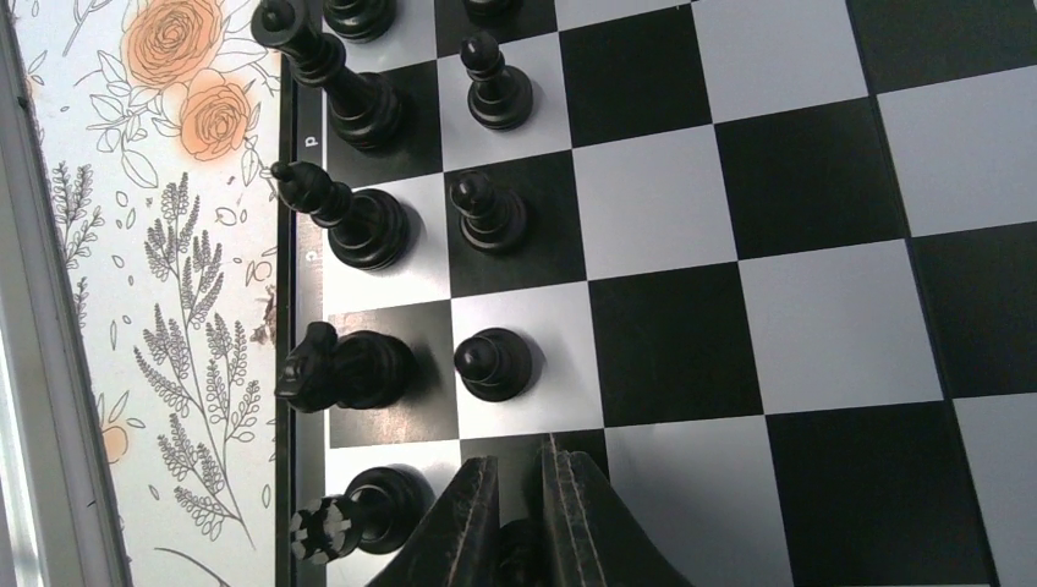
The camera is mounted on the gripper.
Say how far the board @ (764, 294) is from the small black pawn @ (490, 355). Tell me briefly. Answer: I'd say 6 centimetres.
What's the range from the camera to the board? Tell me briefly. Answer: About 11 centimetres.
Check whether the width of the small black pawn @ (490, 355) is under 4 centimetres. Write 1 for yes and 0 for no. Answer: 1
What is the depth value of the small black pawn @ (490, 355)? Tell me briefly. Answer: Around 11 centimetres.
